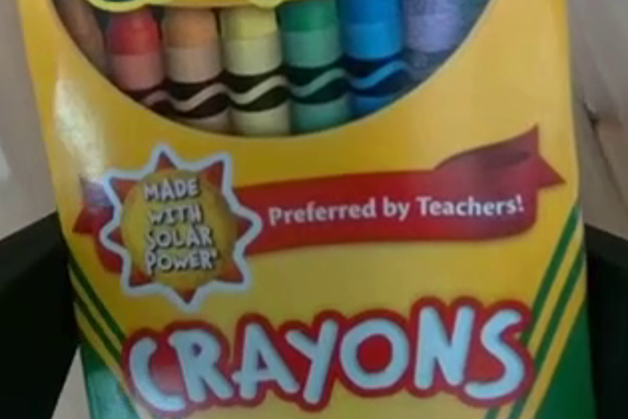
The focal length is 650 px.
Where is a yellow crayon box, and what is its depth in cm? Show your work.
Pixel: (288, 160)
Edge pixels: (48, 158), (571, 115)
Span in pixels = √((571 − 48)² + (158 − 115)²) = 525 px
True span ≈ 6.4 cm
Depth = focal length × true span ÷ span in pixels = 650 × 6.4 ÷ 525 = 7.9 cm
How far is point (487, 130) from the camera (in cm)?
7.6
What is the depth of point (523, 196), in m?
0.076
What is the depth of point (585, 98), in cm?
10.3
